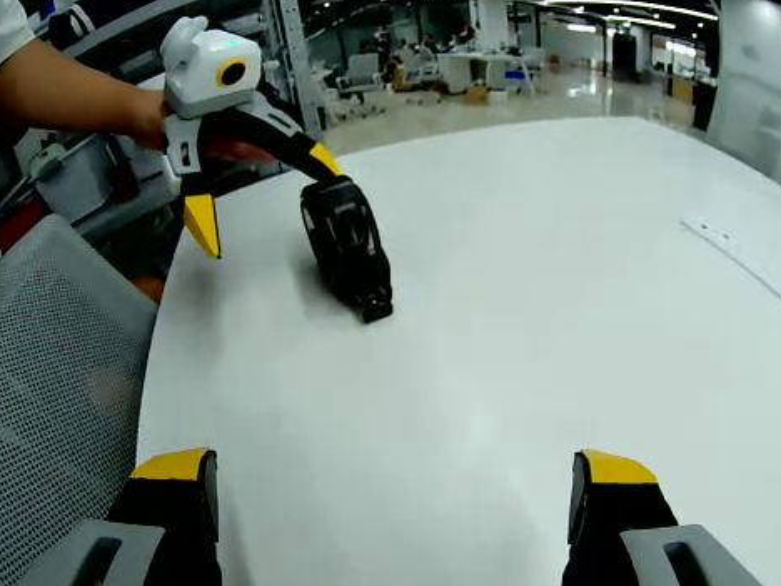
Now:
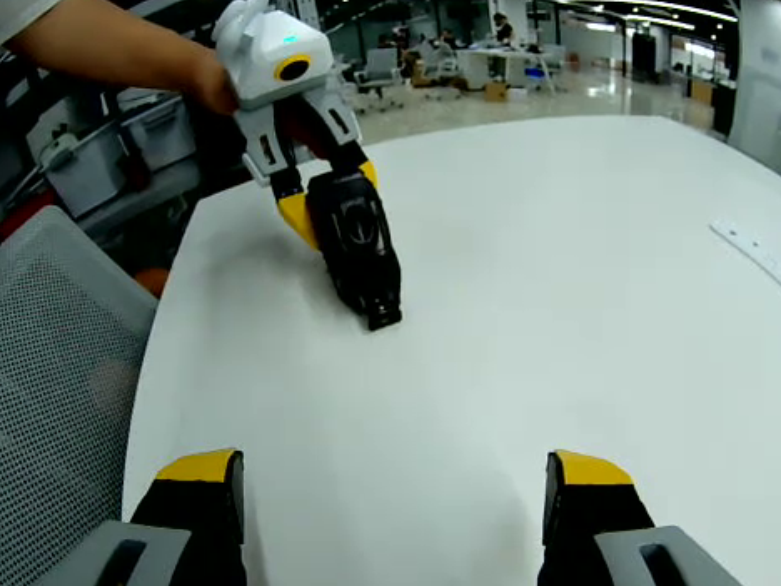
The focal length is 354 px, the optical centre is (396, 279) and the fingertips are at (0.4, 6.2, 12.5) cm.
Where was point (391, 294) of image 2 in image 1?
[383, 290]
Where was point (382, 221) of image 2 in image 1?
[372, 223]
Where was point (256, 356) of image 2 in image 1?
[256, 352]
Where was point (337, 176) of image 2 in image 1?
[328, 184]
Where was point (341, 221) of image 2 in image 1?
[335, 224]
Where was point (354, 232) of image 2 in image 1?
[348, 235]
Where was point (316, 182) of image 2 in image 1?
[309, 190]
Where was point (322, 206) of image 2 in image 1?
[317, 211]
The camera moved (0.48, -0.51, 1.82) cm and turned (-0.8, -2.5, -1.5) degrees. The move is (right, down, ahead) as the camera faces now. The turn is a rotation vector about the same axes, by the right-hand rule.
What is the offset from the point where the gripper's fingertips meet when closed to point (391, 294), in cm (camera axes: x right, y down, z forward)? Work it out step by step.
Match in image 1: (383, 290)
Lens distortion: small
With the camera's turn undone = (383, 290) rotated by (0.8, 2.5, 1.5) degrees = (398, 285)
Disparity in y = 285 - 294 = -9 px, too small to triangulate
Estimated depth ≈ 23.4 cm
Right of the camera = (x - centre x) · depth / focal length = (391 - 396) · 23.4 / 354 = -0.3 cm
Down from the camera = (y - centre y) · depth / focal length = (294 - 279) · 23.4 / 354 = 1.0 cm
Offset = (right, down, depth) - fingertips = (-0.3, 1.0, 23.4) - (0.4, 6.2, 12.5) = (-0.7, -5.2, 10.9) cm
Between the fingers? no
